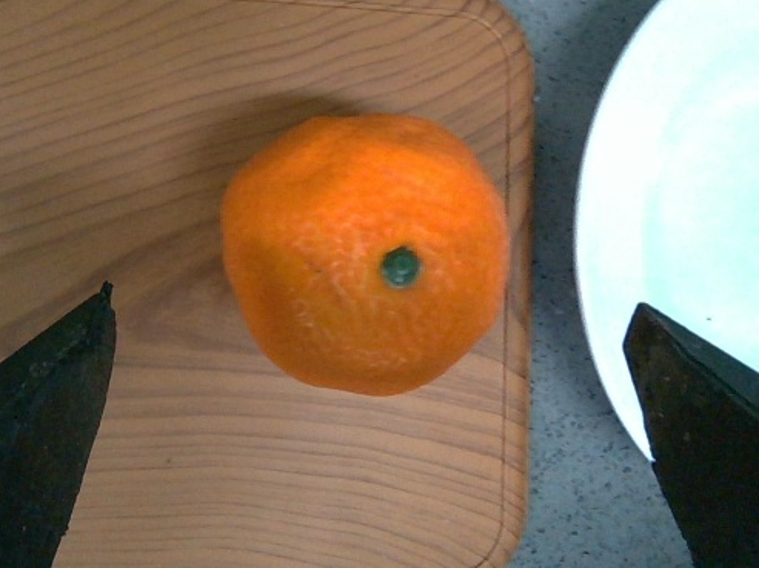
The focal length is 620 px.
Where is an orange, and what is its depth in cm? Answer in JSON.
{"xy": [364, 253], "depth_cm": 13.0}
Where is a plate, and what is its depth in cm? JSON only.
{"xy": [713, 170], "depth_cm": 23.6}
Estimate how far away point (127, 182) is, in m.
0.187
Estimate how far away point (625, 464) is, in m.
0.232
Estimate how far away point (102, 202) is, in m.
0.185
